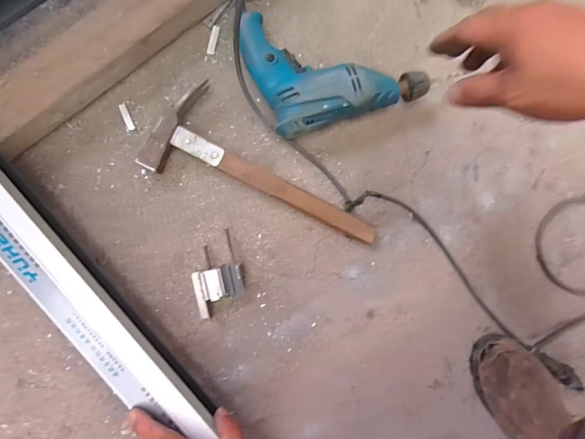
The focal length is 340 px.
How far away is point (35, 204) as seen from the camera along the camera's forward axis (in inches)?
14.52

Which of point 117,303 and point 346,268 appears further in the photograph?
point 346,268

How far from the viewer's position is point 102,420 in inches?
18.04

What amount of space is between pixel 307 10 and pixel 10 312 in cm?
55.4

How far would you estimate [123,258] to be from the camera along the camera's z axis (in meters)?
0.45

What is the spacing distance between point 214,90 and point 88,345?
13.25 inches

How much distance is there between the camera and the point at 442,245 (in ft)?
1.66

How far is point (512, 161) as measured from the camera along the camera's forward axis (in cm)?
51.9

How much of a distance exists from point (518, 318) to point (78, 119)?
674 millimetres

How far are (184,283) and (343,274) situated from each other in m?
0.22

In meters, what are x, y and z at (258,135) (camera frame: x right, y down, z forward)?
(-0.047, -0.115, 0.469)

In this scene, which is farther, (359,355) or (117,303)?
(359,355)

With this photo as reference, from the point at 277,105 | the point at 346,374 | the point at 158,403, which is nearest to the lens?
the point at 158,403

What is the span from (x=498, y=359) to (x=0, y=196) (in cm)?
62.5

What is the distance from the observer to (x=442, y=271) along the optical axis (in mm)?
506

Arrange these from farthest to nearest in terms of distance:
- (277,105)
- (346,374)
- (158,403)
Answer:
1. (346,374)
2. (277,105)
3. (158,403)

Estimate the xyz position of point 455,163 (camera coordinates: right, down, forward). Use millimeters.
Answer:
(242, -83, 509)

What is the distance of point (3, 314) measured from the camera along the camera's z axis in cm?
42.7

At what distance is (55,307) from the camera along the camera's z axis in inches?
13.57

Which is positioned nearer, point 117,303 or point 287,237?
point 117,303

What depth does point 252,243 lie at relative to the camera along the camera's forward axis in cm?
46.9

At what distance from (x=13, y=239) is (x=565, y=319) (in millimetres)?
728

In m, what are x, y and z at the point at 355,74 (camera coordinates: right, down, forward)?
(0.079, -0.182, 0.430)
